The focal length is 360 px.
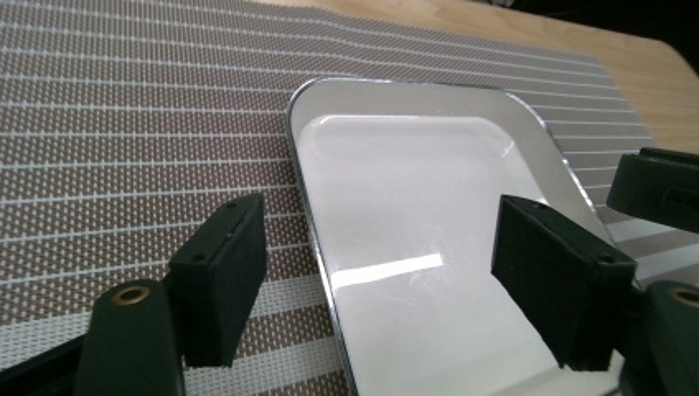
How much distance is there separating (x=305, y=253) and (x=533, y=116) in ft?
0.498

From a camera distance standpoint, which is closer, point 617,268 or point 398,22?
point 617,268

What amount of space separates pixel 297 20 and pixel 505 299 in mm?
179

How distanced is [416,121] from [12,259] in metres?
0.170

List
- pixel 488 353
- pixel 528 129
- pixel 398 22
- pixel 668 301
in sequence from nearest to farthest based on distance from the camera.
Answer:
pixel 668 301, pixel 488 353, pixel 528 129, pixel 398 22

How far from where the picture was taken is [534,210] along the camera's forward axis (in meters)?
0.091

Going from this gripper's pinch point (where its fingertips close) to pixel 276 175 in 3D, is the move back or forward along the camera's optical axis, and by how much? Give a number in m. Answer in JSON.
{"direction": "forward", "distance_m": 0.034}

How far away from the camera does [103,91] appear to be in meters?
0.138

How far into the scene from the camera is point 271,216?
0.139 metres

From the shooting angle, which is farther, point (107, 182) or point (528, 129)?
point (528, 129)

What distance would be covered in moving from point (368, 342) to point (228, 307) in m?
0.072

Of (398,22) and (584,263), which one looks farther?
(398,22)

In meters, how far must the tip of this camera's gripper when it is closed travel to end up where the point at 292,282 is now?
0.042

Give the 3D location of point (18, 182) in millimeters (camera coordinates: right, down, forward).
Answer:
(-106, -5, 114)

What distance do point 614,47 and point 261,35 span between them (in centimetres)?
34.3

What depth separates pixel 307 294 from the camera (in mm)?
130

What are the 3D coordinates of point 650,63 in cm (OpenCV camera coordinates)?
(29.9, -13.4, 35.3)

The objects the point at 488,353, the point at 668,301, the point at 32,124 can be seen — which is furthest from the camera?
the point at 488,353

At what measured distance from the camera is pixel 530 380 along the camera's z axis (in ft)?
0.479

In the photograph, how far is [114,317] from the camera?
0.193 ft

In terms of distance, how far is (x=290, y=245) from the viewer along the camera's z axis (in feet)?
0.447

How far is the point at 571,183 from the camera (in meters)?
0.187

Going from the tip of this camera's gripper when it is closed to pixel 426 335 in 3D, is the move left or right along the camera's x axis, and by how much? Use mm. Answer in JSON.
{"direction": "right", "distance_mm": 20}

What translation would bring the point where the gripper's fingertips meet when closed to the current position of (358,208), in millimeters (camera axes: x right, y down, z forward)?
(-6, -3, 41)

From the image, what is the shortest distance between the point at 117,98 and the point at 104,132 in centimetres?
1.7

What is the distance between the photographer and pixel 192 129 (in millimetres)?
144

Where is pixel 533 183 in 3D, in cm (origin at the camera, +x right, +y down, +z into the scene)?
(10.4, -0.8, 20.2)
